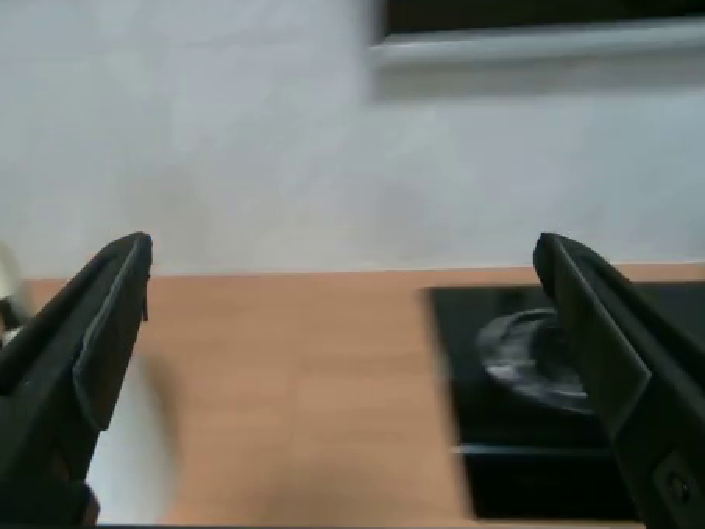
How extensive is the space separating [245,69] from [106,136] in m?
0.265

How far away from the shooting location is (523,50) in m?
0.685

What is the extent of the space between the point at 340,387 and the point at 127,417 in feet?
0.983

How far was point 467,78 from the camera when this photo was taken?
78.7cm

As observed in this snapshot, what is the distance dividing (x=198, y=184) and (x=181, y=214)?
0.230ft

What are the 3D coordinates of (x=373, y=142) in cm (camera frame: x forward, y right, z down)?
(83.3, 3.1, -19.9)

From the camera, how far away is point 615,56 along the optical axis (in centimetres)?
77.7

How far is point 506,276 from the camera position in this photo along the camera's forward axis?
909 mm

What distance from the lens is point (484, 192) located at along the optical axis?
34.82 inches

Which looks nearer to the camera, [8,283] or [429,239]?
[8,283]

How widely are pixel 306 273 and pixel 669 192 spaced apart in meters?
0.633

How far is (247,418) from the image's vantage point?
623 millimetres

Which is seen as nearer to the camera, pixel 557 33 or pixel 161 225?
pixel 557 33

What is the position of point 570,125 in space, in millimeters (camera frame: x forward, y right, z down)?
(831, 340, -220)

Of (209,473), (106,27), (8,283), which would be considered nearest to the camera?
(8,283)

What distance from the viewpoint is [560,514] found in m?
0.516

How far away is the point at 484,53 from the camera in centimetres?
68.3
